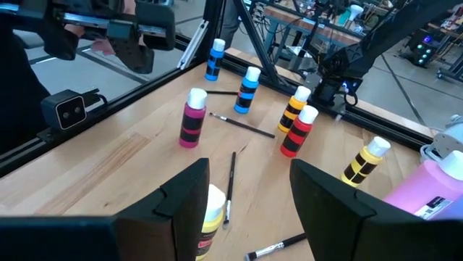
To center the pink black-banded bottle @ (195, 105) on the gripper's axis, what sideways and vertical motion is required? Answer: 6.3 centimeters left, then 3.6 centimeters down
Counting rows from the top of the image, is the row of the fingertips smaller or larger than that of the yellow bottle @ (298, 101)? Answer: larger
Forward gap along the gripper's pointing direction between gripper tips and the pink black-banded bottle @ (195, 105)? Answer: 24.6 centimeters
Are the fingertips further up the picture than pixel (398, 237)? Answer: yes
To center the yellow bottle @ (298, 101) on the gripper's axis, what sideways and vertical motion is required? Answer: 12.3 centimeters right, then 5.6 centimeters down
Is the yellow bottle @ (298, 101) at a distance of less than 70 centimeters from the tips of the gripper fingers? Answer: yes
